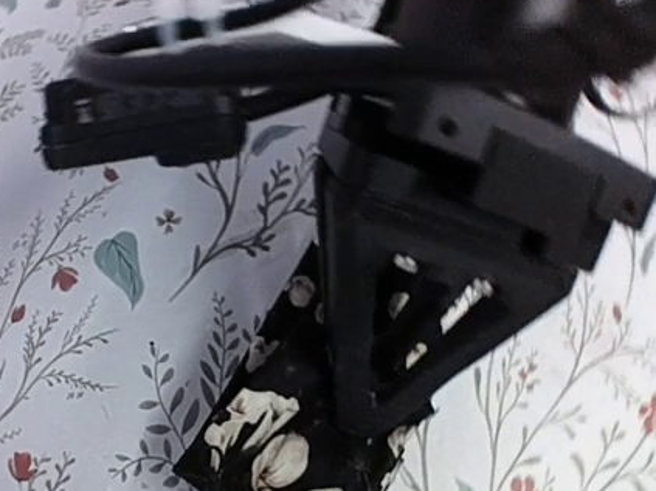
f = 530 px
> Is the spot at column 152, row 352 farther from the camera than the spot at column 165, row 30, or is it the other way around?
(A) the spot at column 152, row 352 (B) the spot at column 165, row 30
A
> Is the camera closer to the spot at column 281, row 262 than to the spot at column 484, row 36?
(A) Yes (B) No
B
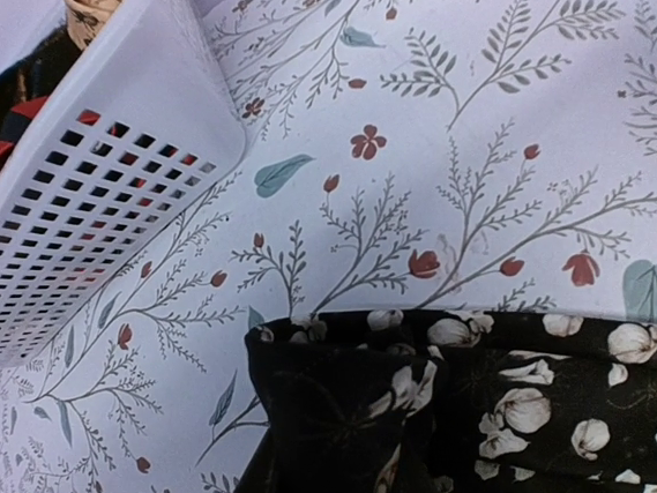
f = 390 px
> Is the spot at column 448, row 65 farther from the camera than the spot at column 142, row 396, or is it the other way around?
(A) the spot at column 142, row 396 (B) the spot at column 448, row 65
A
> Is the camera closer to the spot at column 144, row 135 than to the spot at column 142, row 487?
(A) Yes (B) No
A
